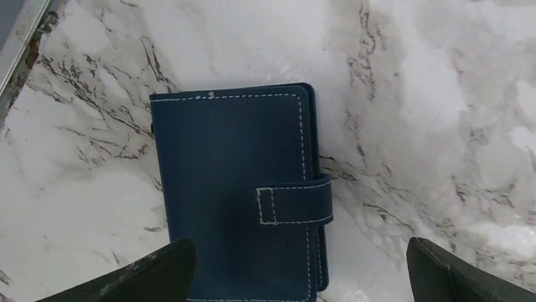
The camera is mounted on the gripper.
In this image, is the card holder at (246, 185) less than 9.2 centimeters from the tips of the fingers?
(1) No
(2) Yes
2

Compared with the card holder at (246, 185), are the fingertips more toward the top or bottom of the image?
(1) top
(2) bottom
2

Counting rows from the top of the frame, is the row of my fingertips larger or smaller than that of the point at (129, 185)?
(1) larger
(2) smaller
1

